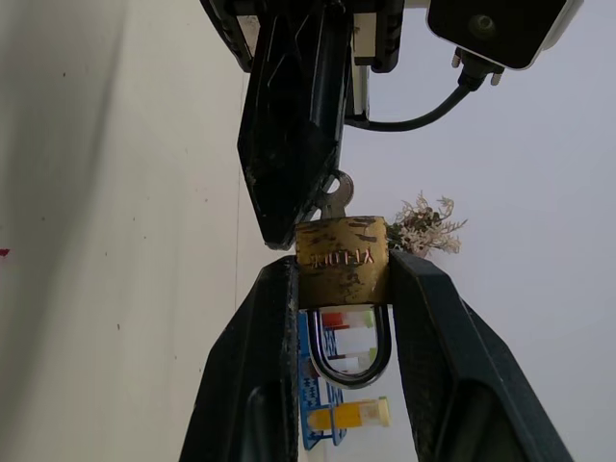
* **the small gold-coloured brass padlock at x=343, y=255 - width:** 2 cm
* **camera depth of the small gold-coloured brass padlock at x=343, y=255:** 10 cm
